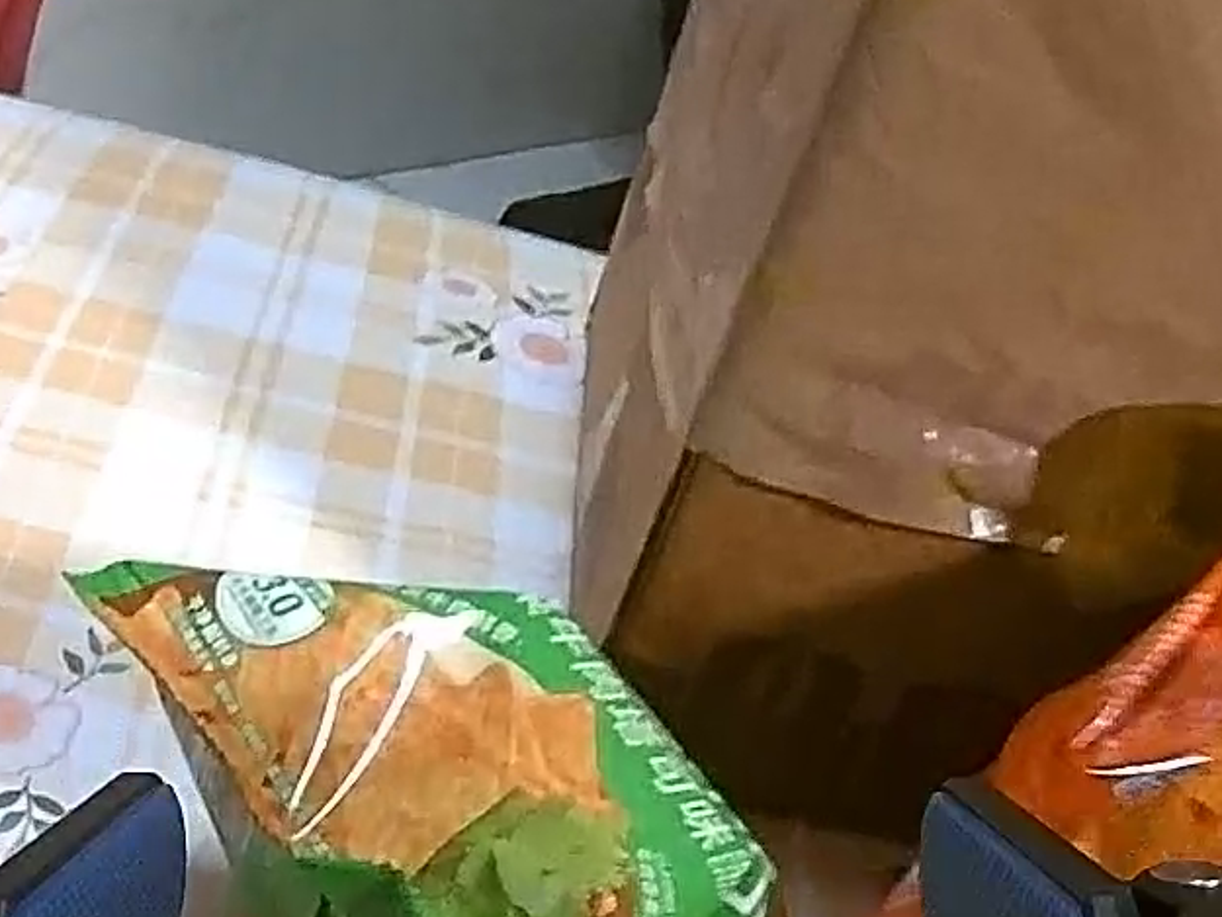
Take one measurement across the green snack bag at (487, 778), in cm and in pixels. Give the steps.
Physical size: about 7.3 cm
Opposite edges: (256, 909), (634, 696)
Apparent size = sqrt((634 - 256)^2 + (909 - 696)^2) = 434 px
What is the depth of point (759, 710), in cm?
31.4
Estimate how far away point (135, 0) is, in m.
1.226
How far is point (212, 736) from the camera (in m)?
0.229
